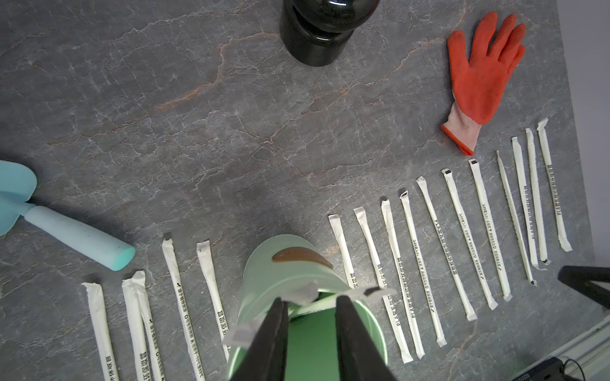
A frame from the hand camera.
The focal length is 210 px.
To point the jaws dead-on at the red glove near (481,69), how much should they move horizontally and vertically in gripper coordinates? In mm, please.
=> right by 280 millimeters and up by 92 millimeters
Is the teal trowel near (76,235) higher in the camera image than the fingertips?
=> yes
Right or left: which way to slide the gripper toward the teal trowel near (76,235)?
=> left
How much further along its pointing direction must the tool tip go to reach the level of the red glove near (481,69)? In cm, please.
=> 32.5 centimeters
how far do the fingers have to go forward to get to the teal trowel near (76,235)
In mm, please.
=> 106 millimeters
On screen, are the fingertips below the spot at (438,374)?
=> no
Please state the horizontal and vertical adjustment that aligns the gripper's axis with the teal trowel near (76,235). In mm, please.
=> left by 229 millimeters and down by 47 millimeters
